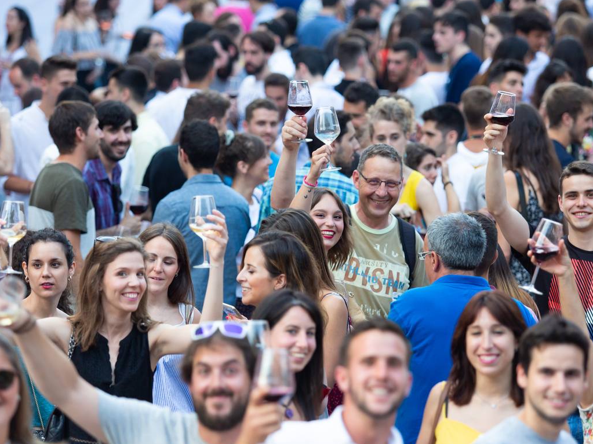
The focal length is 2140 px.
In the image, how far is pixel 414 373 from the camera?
29.6ft

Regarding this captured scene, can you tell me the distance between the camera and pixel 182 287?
405 inches

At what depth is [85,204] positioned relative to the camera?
41.2 ft

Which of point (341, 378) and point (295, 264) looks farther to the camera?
point (295, 264)

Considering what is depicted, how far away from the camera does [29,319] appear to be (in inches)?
267

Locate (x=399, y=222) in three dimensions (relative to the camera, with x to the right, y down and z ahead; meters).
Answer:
(0.55, 0.00, 11.42)

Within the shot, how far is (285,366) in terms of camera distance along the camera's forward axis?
620 cm

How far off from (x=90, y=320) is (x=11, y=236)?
3.14 feet

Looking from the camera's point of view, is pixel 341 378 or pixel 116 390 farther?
pixel 116 390

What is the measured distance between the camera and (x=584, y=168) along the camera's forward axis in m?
10.3

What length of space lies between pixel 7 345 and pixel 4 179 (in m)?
10.1

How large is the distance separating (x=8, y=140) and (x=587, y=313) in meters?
5.89

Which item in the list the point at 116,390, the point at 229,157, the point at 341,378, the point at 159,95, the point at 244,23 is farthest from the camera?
the point at 244,23

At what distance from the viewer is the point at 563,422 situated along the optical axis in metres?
6.95

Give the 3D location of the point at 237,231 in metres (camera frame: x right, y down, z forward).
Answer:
(-0.34, 0.05, 12.31)

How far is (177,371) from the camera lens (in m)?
8.91

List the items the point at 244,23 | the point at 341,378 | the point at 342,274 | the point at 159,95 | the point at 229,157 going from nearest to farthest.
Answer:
the point at 341,378, the point at 342,274, the point at 229,157, the point at 159,95, the point at 244,23

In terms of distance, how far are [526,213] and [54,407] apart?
386cm

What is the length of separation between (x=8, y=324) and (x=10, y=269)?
131 inches

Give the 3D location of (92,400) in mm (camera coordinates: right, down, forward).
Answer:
(-676, 593, 7108)

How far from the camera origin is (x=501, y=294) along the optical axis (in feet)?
26.4

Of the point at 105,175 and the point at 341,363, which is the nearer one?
the point at 341,363

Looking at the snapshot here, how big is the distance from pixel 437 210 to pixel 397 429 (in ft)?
12.5
